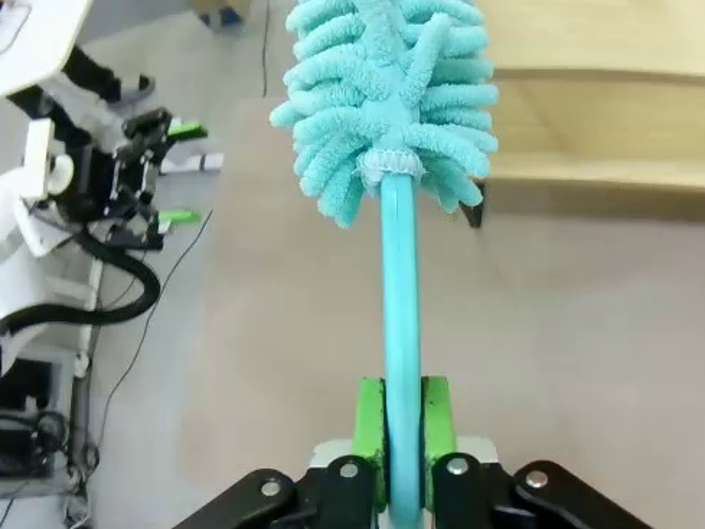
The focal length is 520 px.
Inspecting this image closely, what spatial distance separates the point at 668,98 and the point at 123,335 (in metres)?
2.00

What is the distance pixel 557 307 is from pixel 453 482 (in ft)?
1.71

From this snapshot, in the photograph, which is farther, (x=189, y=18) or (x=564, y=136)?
(x=189, y=18)

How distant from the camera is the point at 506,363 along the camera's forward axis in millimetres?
582

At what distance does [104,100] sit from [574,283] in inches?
92.11

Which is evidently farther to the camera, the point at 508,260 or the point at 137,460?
the point at 137,460

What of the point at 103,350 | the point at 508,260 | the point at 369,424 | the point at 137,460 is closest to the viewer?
the point at 369,424

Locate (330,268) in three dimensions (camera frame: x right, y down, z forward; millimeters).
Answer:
(-29, 6, 690)

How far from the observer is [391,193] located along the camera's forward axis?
127 mm

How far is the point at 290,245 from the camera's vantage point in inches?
28.34

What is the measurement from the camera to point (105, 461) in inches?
72.91

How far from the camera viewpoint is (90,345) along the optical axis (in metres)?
1.98

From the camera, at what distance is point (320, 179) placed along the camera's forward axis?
0.14m

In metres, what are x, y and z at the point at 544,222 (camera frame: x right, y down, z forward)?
(0.232, -0.050, 0.600)

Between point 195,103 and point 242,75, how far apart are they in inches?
9.86

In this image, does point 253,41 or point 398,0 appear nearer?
point 398,0

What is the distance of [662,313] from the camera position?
526 millimetres

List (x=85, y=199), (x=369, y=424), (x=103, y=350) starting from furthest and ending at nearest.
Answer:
(x=103, y=350), (x=85, y=199), (x=369, y=424)

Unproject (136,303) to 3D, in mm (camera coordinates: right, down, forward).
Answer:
(-260, 47, 588)

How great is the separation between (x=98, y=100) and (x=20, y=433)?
154.5cm

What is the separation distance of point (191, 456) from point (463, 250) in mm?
489

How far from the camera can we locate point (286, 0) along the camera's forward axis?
210.4 centimetres

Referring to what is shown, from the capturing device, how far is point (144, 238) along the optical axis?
19.62 inches
